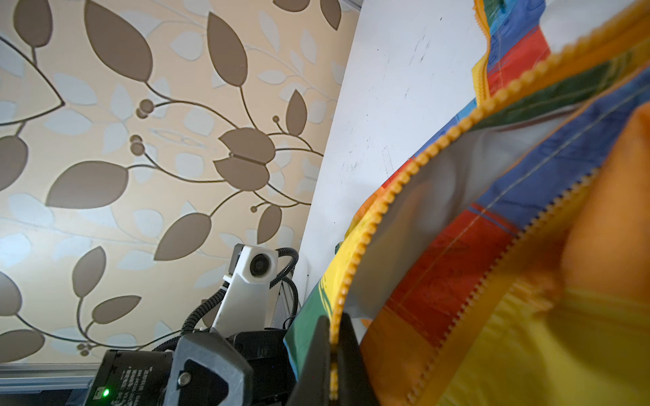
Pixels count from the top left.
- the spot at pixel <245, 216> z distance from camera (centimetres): 61
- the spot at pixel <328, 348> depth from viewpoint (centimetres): 7
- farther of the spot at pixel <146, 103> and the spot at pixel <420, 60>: spot at pixel <146, 103>
